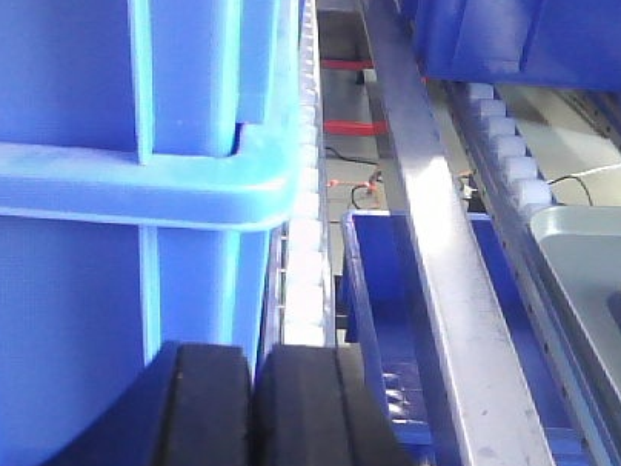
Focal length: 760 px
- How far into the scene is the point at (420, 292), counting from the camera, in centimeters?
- I'd say 43.3 cm.
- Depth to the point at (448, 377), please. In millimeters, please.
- That's 368 mm.
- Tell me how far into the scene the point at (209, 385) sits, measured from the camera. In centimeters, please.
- Roughly 10.0 cm.
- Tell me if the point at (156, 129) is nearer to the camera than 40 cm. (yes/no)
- yes
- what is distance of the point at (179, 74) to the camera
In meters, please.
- Approximately 0.215 m.
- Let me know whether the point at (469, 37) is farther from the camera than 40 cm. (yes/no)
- yes
